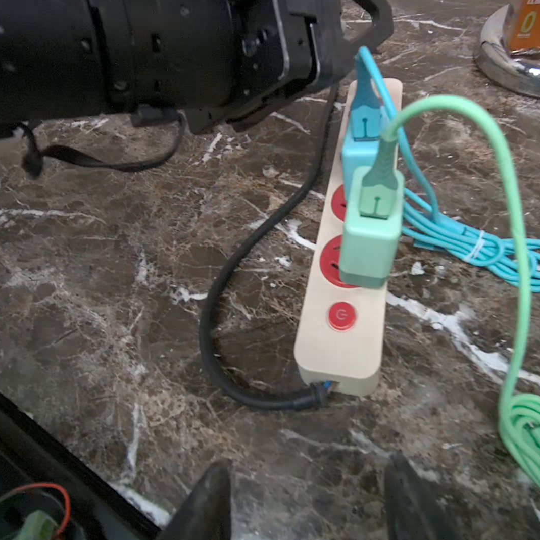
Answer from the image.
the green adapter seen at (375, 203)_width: 1 inch
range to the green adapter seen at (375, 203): 6 inches
